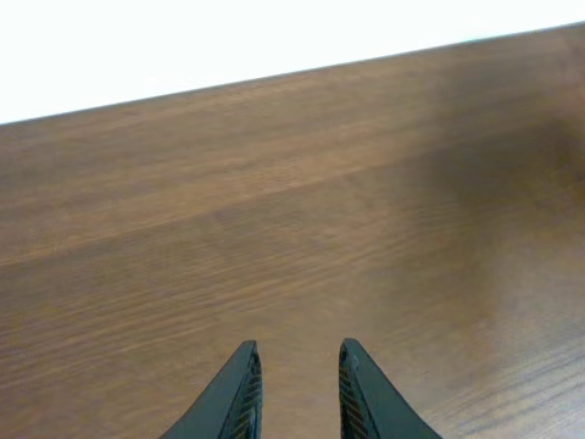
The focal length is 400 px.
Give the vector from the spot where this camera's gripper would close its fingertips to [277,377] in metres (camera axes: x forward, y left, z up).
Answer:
(0.230, 0.014, -0.096)

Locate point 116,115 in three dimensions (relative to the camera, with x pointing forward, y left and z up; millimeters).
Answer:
(410, 181, 107)

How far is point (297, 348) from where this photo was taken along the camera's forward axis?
1.108 feet

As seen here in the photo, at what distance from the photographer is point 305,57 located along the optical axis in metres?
0.456

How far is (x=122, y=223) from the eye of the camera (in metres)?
0.363

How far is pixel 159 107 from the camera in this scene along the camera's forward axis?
0.421 meters

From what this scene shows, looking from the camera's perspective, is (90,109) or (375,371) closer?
(375,371)

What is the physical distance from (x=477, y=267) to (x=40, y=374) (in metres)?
0.395

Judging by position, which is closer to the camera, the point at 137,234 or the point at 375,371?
the point at 375,371

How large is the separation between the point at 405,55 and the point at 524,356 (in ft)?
1.241

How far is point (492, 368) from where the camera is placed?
35.2cm

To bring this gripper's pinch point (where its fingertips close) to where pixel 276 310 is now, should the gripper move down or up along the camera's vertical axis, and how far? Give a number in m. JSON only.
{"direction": "down", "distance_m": 0.046}

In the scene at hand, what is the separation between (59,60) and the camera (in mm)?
351

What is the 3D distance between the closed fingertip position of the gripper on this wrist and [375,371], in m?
0.025

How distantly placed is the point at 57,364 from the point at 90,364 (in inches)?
0.95

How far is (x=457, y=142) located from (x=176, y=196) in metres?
0.322

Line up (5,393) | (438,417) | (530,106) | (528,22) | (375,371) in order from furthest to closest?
(528,22) > (530,106) > (438,417) > (5,393) > (375,371)

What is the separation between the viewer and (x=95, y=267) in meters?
0.344

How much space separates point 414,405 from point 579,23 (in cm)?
63.0

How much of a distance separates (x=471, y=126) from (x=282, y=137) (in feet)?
0.765

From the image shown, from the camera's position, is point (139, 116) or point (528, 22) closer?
point (139, 116)

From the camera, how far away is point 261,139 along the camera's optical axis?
42.2 cm

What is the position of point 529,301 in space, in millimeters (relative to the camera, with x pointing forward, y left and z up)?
(385, -236, -82)

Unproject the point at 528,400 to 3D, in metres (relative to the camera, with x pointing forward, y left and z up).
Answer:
(0.343, -0.210, -0.161)

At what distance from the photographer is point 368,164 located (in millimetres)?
428

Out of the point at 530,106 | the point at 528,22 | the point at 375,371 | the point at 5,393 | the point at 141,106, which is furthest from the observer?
the point at 528,22

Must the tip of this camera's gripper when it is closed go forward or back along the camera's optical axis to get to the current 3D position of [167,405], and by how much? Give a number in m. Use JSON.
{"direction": "forward", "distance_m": 0.212}
